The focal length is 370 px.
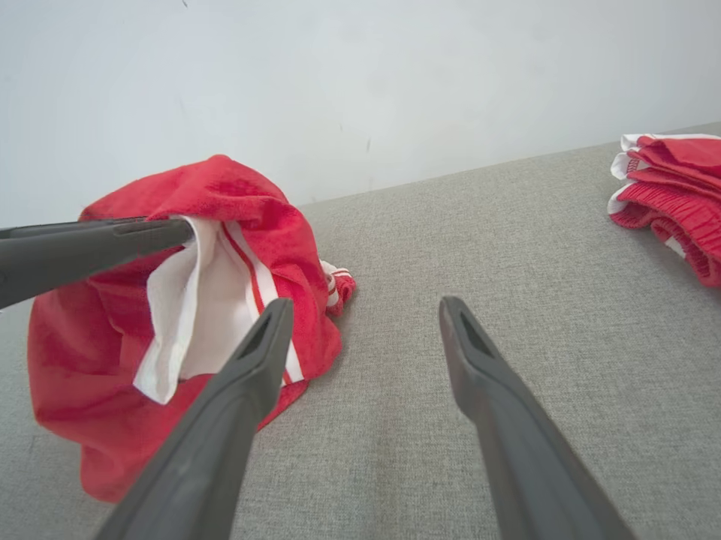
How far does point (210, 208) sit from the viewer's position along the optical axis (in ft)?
0.565

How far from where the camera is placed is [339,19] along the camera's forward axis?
44.9 centimetres

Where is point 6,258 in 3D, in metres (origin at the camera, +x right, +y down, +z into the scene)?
(-0.121, -0.004, 0.126)

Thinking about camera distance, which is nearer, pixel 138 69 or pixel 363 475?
pixel 363 475

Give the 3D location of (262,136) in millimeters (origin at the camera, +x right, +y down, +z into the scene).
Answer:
(-146, -200, 555)

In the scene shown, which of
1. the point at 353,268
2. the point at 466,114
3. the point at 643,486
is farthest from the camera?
the point at 466,114

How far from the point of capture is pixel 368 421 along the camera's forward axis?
181 mm

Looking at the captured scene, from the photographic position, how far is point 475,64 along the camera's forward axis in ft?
1.486

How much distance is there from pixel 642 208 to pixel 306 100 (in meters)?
0.435

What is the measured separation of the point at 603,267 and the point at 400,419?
0.147 meters

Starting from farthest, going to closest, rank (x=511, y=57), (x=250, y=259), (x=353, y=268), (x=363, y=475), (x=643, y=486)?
(x=511, y=57)
(x=353, y=268)
(x=250, y=259)
(x=363, y=475)
(x=643, y=486)

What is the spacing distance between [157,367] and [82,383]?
0.051 meters

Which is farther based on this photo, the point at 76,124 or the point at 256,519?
the point at 76,124

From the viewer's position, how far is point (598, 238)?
22.9 centimetres

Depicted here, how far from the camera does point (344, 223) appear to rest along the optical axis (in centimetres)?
34.6

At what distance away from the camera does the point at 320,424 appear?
188 mm

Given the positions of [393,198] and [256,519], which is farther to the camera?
[393,198]

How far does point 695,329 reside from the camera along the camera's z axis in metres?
0.165

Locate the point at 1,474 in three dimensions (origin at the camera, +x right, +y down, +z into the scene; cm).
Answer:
(-23.3, 13.3, 23.5)

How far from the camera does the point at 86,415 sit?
18.3 centimetres

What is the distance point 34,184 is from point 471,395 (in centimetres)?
88.4

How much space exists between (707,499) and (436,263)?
174 mm

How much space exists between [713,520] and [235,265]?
219 millimetres
